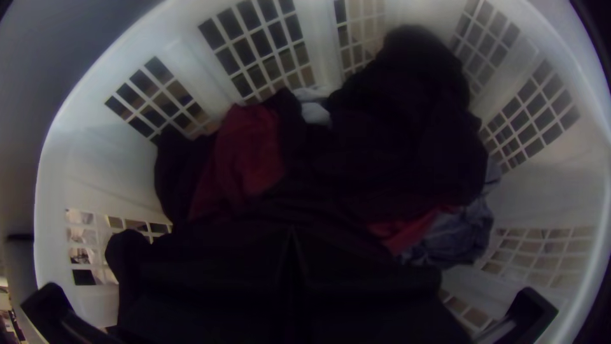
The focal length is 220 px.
<question>Let me know the depth of point [111, 180]. Give it in centimetres.</question>
<answer>19.6</answer>
<question>Figure out the depth difference between point [307, 141] and the closer point [464, 142]
Give it in centimetres.</question>
<answer>7.2</answer>
<question>How far is point [186, 197] from where the picture was taken, in centimetres?</question>
<answer>22.3</answer>
<question>Give me the direct distance from point [464, 142] to point [111, 180]. Give it in centimetres.</question>
<answer>36.9</answer>
<question>Could you work out the distance between point [226, 32] and point [226, 164], in centimetres?</question>
<answer>13.7</answer>
<question>Could you work out the distance between point [307, 141] and point [186, 197], in centimetres?</question>
<answer>14.4</answer>
<question>Is point [226, 164] less than 40 centimeters out from the lens? Yes or no?</question>
<answer>yes</answer>
<question>Estimate how far from the lens point [226, 32] is. Give it in centimetres.</question>
<answer>17.5</answer>
